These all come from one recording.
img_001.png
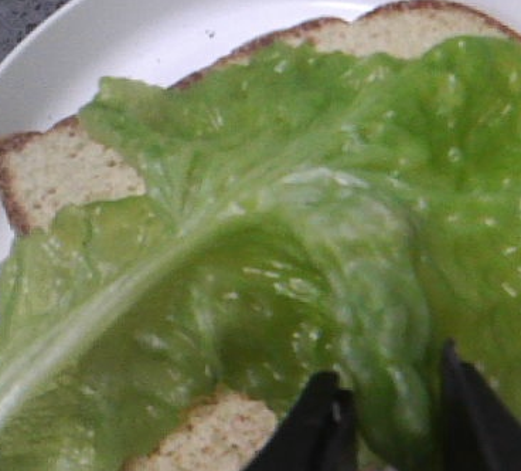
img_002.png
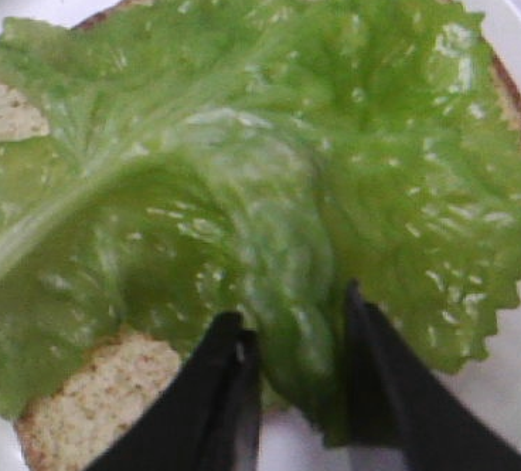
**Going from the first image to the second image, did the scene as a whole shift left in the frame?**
Yes.

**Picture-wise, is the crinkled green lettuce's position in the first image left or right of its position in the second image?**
Right.

